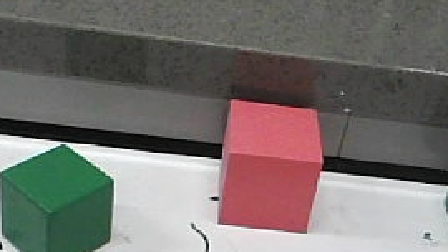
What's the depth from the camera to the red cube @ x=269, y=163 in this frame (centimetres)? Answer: 50.3
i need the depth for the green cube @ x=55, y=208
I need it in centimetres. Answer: 45.5
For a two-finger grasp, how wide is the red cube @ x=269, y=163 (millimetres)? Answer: 61
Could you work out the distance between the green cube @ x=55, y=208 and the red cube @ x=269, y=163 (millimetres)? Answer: 133
